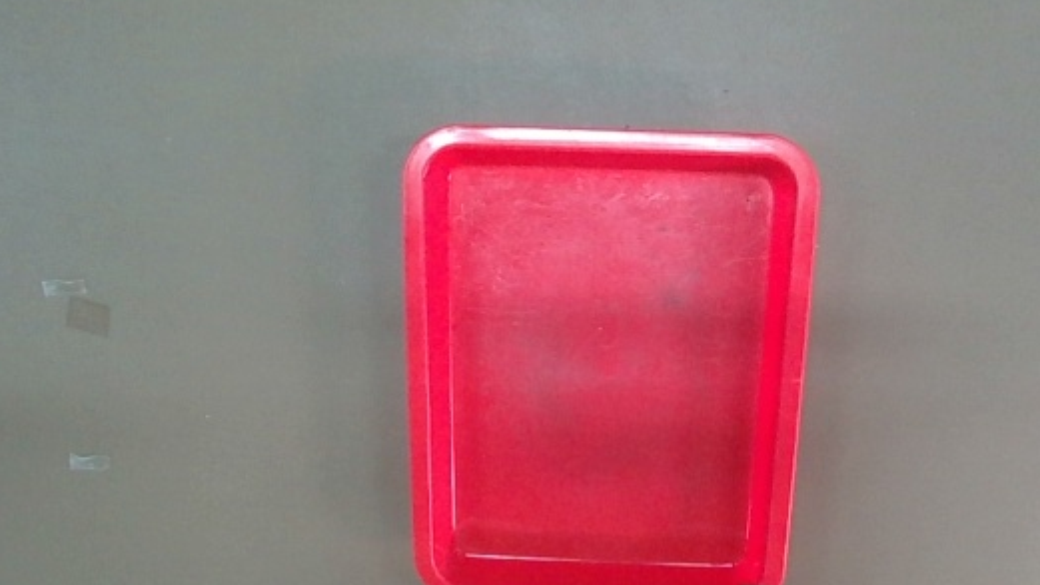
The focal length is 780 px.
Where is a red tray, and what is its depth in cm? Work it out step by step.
Position in the image: (607, 282)
Endpoints: (411, 365), (802, 375)
Size in pixels = √((802 - 411)² + (375 - 365)²) = 391 px
True size ≈ 26.2 cm
Distance from the camera = focal length × true size / size in pixels = 780 × 26.2 / 391 = 52.3 cm
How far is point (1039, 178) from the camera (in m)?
0.508
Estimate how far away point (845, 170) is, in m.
0.510
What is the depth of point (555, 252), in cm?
52.6
